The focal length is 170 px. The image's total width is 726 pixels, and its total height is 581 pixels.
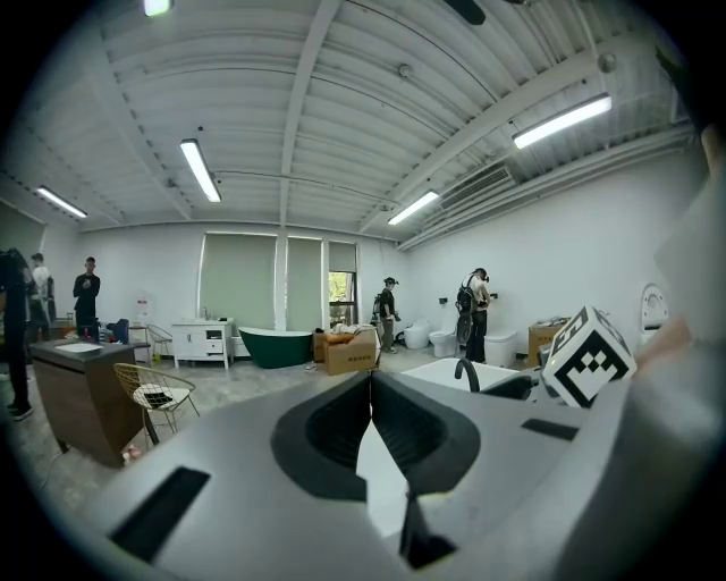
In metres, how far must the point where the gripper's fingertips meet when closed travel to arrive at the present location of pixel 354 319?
3.940

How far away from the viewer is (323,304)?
3.517 meters

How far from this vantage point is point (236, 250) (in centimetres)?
285.1

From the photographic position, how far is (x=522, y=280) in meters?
2.092

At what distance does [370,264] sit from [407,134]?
2.801m

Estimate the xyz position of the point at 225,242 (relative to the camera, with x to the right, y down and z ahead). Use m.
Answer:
(-2.763, -0.924, 2.760)

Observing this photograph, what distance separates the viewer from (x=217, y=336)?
2.184m

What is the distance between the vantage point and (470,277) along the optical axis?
2.407 m

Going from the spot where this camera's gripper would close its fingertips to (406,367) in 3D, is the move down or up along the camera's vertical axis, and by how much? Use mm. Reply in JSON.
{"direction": "down", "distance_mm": 1167}

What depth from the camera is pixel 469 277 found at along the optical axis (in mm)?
2436

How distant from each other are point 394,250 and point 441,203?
189.6 centimetres

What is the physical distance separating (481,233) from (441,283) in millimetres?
1303

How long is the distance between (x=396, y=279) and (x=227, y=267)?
377.3 centimetres

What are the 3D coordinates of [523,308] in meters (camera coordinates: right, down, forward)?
(2.413, 0.291, 2.064)

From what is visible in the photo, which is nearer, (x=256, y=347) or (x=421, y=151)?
(x=421, y=151)

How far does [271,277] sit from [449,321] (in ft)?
11.657

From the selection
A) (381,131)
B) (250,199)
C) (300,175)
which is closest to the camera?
(381,131)

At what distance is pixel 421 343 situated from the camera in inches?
133.36

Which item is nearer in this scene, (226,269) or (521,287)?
(521,287)

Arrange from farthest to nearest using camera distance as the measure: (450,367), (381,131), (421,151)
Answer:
(421,151), (381,131), (450,367)

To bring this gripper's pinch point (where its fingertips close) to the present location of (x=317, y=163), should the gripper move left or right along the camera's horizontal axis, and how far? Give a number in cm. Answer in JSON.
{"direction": "left", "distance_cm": 63.3}

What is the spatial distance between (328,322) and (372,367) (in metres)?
1.453

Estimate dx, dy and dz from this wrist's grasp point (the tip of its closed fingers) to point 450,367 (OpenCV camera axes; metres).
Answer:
(0.619, 0.521, 1.010)

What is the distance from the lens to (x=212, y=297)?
8.521ft

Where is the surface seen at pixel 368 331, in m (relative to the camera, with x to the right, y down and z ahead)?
(0.038, 0.639, 2.500)

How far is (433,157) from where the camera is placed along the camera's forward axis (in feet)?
5.581

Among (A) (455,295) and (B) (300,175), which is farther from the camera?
(A) (455,295)
